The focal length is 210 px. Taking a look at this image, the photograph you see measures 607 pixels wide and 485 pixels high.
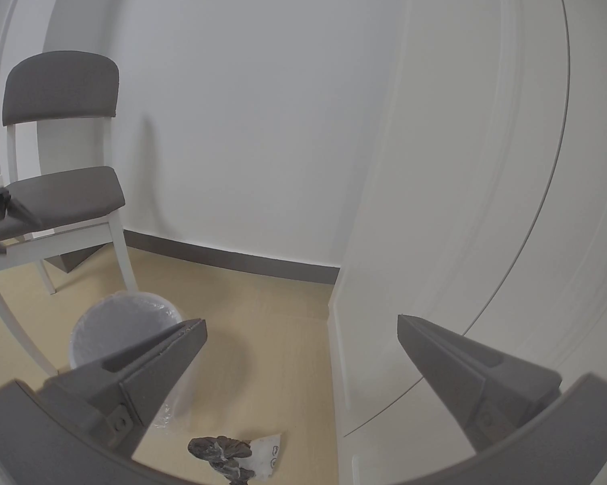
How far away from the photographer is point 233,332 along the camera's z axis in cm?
61.6

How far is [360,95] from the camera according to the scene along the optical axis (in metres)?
0.541

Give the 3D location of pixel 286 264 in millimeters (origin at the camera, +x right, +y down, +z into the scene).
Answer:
(-71, 92, 851)

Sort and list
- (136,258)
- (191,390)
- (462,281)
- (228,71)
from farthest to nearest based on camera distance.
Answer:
1. (136,258)
2. (228,71)
3. (191,390)
4. (462,281)

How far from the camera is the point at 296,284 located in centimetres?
87.2

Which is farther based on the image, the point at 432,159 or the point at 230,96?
the point at 230,96

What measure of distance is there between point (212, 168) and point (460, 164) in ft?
2.316

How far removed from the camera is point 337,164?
0.657m

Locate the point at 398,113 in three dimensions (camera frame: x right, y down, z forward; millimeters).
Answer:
(183, -240, 327)

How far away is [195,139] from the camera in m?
0.605

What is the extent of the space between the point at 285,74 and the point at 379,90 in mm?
302

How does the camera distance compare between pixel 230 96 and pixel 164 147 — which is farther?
pixel 164 147

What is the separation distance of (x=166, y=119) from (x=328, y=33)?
0.617 m

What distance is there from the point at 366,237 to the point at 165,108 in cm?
76.9

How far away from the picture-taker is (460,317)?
0.163m

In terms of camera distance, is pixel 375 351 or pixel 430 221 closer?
pixel 430 221

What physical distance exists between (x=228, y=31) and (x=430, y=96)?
2.125ft

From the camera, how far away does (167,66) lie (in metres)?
0.466

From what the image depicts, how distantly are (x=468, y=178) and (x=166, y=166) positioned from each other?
0.857 m

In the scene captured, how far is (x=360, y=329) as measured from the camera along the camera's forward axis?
0.390m

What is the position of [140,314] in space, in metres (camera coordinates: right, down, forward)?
(-0.344, 0.163, 0.365)

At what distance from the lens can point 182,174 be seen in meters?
0.666

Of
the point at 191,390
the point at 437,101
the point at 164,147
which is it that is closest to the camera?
the point at 437,101
